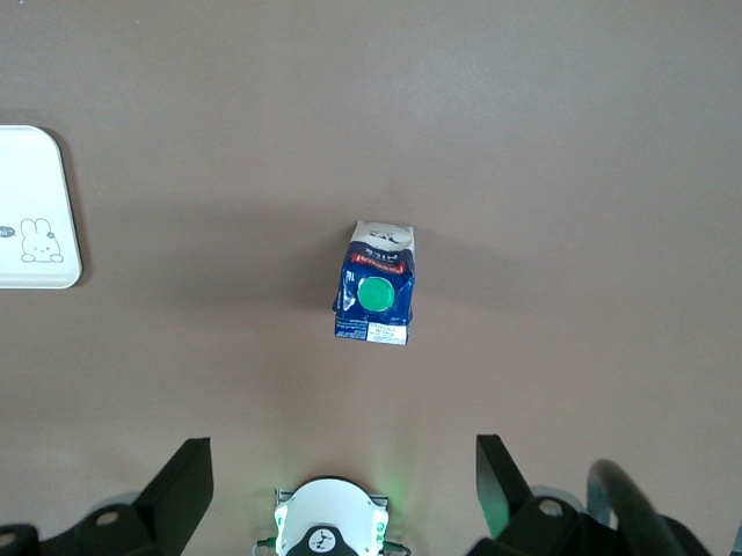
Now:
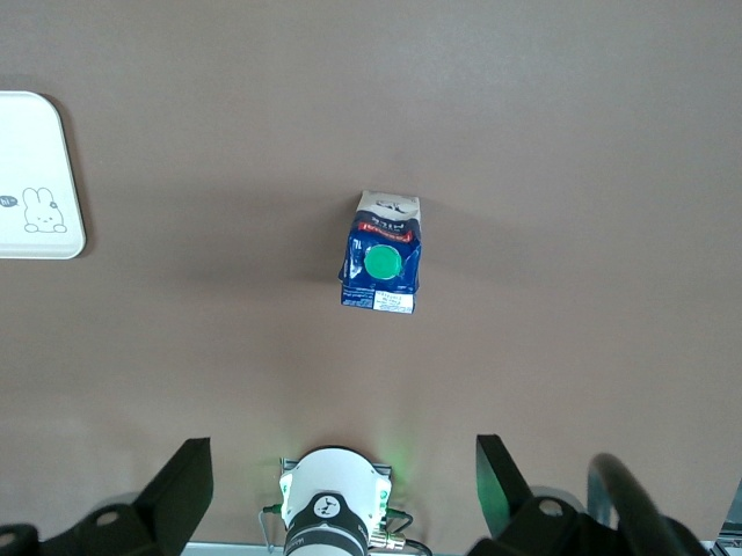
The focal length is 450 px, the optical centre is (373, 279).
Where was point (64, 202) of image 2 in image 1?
[61, 232]
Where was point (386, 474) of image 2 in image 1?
[383, 505]
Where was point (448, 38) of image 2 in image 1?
[439, 73]
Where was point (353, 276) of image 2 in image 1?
[346, 308]
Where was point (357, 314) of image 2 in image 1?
[351, 345]
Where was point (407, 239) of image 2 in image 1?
[400, 270]
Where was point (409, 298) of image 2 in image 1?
[403, 329]
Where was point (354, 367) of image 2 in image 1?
[349, 396]
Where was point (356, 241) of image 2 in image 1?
[349, 273]
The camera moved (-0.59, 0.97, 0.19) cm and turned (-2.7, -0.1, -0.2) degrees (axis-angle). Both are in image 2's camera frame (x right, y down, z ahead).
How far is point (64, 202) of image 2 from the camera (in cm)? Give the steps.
Same point in image 1: (61, 232)
Lens distortion: small
With the camera's turn undone = (61, 232) rotated by (2.7, 0.1, 0.2) degrees = (60, 209)
Shift in y = 209 − 202 = 7 px, too small to triangulate
Estimated depth ≈ 61.1 cm
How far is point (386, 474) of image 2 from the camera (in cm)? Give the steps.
Same point in image 1: (383, 505)
Lens distortion: small
With the camera's turn undone = (383, 505) rotated by (2.7, 0.1, 0.2) degrees = (383, 479)
Shift in y = 479 − 474 = 5 px, too small to triangulate
Estimated depth ≈ 75.2 cm
